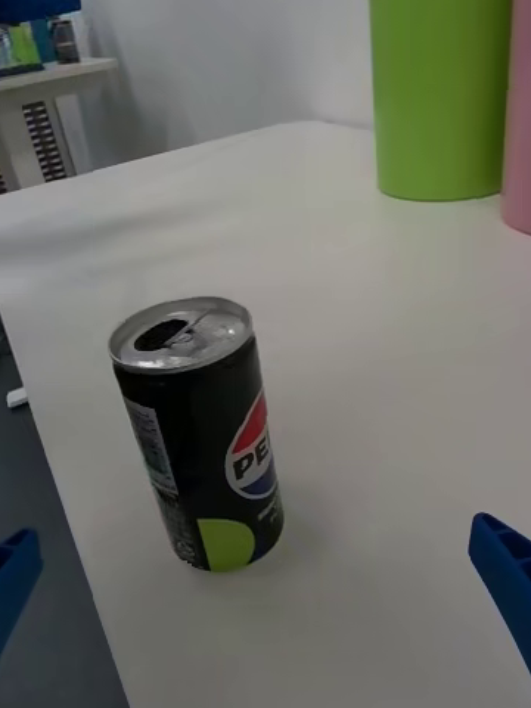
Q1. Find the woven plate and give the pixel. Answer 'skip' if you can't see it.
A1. skip

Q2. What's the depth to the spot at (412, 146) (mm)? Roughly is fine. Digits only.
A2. 586

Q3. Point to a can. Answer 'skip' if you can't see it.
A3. (198, 435)

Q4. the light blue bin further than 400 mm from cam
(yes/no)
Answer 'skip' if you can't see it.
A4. skip

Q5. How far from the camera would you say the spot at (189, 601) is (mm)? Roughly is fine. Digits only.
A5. 227

